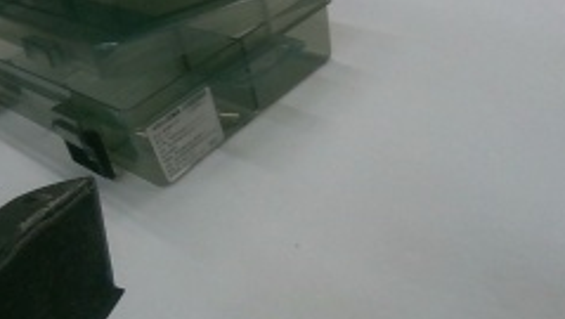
Nearer to camera: the point at (421, 60), or the box at (119, 50)? Answer: box at (119, 50)
How far does the camera sit from the point at (483, 275)? I need it in centimetres. A rough figure will do. Leave out the unit. Answer: 16
Range to the point at (164, 43)? I need it in centimetres. A rough figure will do. Leave out the unit. Answer: 21
